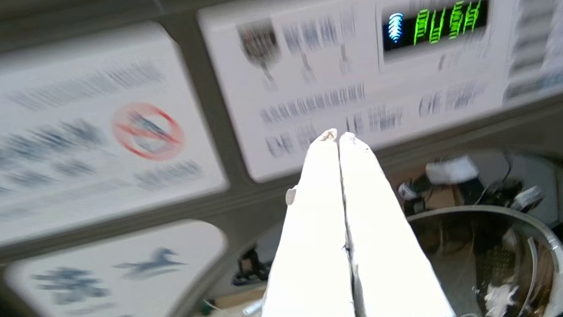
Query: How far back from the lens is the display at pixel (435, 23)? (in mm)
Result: It's roughly 219 mm from the lens.
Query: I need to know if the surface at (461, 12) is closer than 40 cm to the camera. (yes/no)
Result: yes
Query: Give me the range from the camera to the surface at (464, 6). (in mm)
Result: The surface at (464, 6) sits about 218 mm away.
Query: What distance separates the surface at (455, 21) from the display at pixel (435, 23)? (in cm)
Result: The distance is about 1.5 cm.
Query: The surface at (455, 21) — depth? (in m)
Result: About 0.222 m from the camera.
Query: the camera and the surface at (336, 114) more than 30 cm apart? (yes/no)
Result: no
